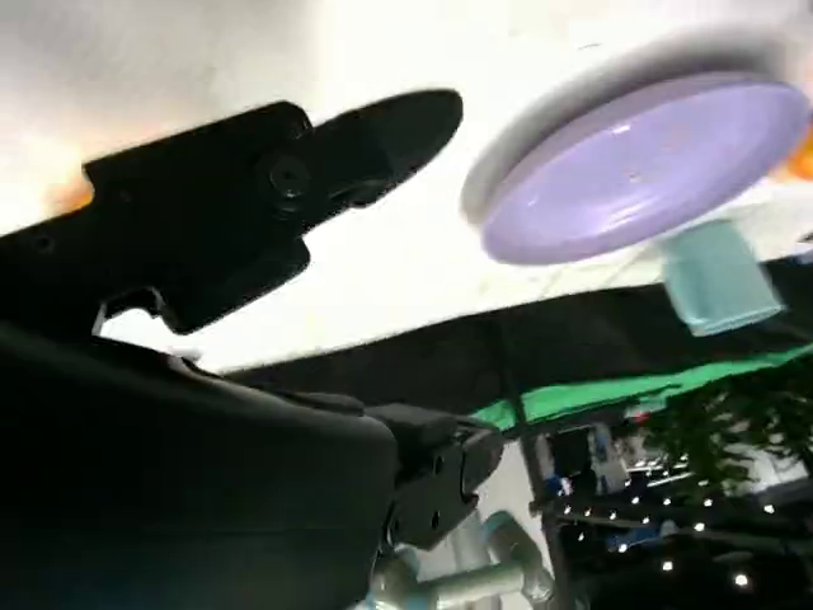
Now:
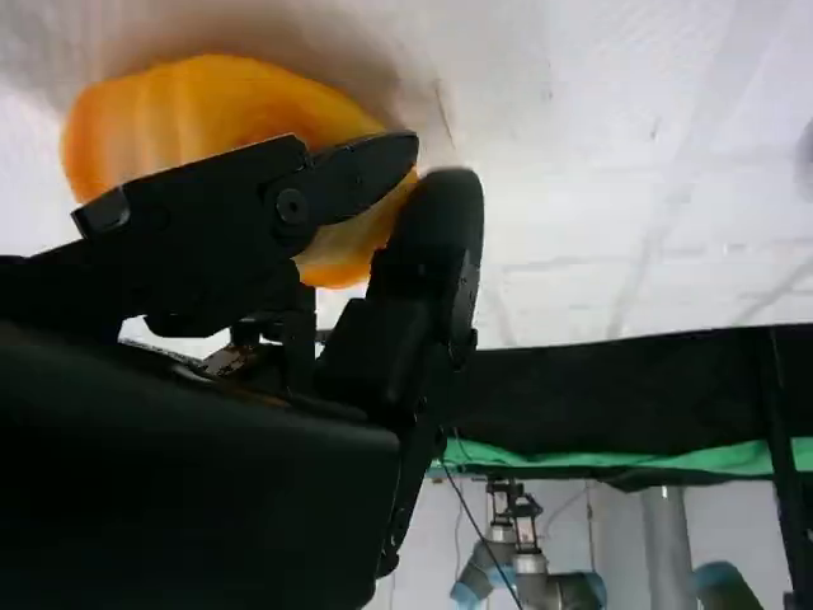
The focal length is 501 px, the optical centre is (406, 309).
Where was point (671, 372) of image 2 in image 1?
[440, 359]
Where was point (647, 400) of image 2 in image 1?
[425, 384]
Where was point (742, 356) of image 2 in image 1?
[485, 339]
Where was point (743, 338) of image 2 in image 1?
[484, 326]
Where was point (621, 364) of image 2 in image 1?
[403, 358]
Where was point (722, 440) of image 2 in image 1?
[480, 403]
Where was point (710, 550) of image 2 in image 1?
[492, 505]
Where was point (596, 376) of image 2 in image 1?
[385, 371]
